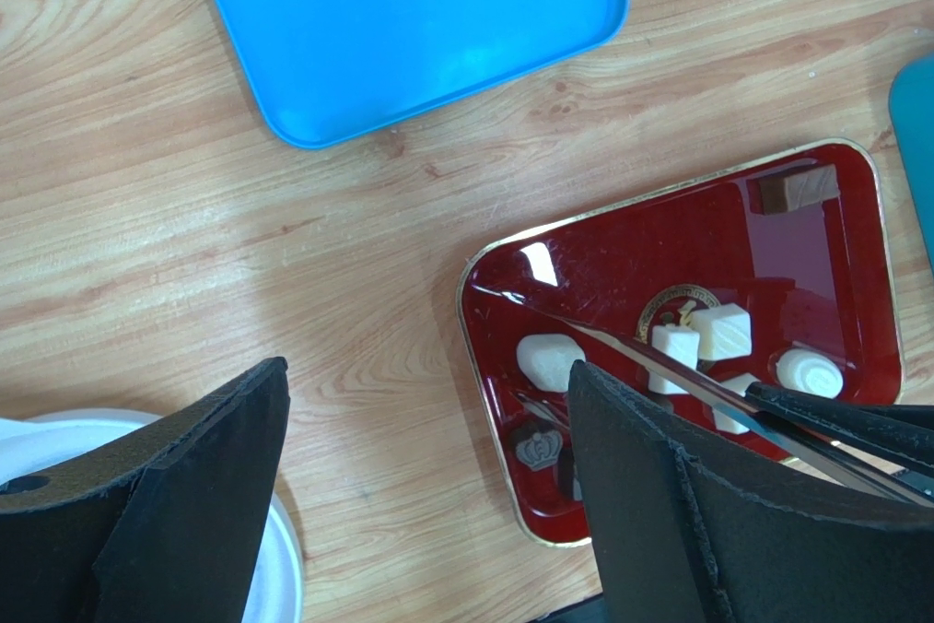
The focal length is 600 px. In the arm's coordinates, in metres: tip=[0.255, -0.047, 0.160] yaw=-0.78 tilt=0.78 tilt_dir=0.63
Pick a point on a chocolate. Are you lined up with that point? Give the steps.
Chocolate: pixel (792, 190)
Going straight down, the gripper lands at: (380, 306)
Error right in the image ≈ 0.215 m
Error up in the image ≈ 0.062 m
Image right, in the arm's axes = (cos(yaw), sin(yaw)) = (cos(-0.78), sin(-0.78)) = (0.711, -0.703)
Image up, in the arm's axes = (-sin(yaw), cos(yaw)) = (0.703, 0.711)
Move = error right × image right + error up × image up = 0.215 × (0.711, -0.703) + 0.062 × (0.703, 0.711) = (0.196, -0.107) m
Goal = tip + move = (0.255, -0.047) + (0.196, -0.107) = (0.451, -0.154) m
Length of the move = √(0.196² + (-0.107)²) = 0.223 m
Lined up (within 0.02 m)? 0.223 ≥ 0.02, so no
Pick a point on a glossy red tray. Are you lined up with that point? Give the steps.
Glossy red tray: pixel (796, 264)
Going straight down, the gripper lands at: (380, 306)
Error right in the image ≈ 0.234 m
Error up in the image ≈ 0.022 m
Image right, in the arm's axes = (cos(yaw), sin(yaw)) = (cos(-0.78), sin(-0.78)) = (0.711, -0.703)
Image up, in the arm's axes = (-sin(yaw), cos(yaw)) = (0.703, 0.711)
Move = error right × image right + error up × image up = 0.234 × (0.711, -0.703) + 0.022 × (0.703, 0.711) = (0.182, -0.149) m
Goal = tip + move = (0.255, -0.047) + (0.182, -0.149) = (0.437, -0.196) m
Length of the move = √(0.182² + (-0.149)²) = 0.235 m
Lined up (within 0.02 m)? 0.235 ≥ 0.02, so no
